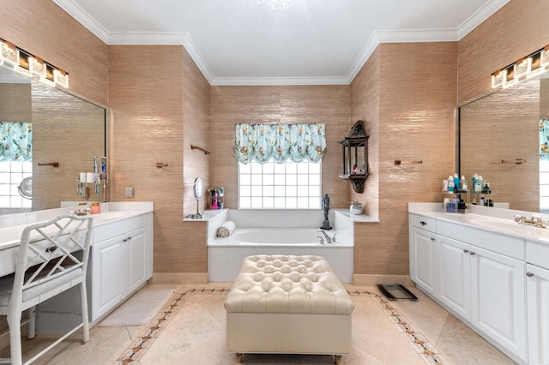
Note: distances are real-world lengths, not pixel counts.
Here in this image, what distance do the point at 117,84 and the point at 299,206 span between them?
3078 mm

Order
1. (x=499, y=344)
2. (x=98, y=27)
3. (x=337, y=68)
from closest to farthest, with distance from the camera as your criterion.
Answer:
(x=499, y=344) → (x=98, y=27) → (x=337, y=68)

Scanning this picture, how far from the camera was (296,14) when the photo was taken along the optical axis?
2553mm

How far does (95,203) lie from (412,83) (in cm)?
378

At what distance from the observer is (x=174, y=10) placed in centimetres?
249

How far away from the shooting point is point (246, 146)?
4.02 metres

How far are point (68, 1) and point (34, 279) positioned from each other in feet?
8.18

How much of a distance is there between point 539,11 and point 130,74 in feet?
13.0

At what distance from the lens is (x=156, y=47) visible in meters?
2.91

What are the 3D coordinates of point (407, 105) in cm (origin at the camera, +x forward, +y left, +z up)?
(287, -154, 89)

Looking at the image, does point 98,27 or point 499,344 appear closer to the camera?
point 499,344

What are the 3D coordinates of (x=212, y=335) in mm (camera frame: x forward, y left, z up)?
(1991, 498, -1225)

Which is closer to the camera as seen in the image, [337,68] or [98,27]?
[98,27]

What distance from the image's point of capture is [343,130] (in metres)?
4.04

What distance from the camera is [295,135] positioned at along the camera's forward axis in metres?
4.03

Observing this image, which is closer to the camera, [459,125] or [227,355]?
[227,355]

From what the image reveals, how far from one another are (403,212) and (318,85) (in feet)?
7.73

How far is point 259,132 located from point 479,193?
115 inches

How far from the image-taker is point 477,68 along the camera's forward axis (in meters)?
2.61

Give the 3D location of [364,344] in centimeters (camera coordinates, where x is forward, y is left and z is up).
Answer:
(188, -68, -122)

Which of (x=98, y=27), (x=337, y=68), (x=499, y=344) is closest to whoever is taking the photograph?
(x=499, y=344)

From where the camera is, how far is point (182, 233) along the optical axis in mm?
2939

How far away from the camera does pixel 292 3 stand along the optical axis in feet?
7.90
